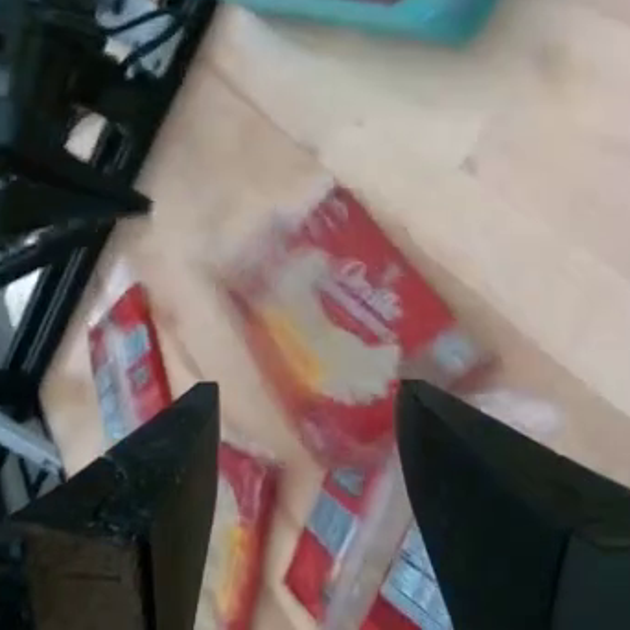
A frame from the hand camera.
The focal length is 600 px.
Q: If only the right half of the picture were blacked out, would the teal basket at pixel column 443, row 13 be mostly blacked out too?
A: Yes
Q: To centre the teal basket at pixel column 443, row 13 in the frame, would a right or left pan of the camera help?
A: Right
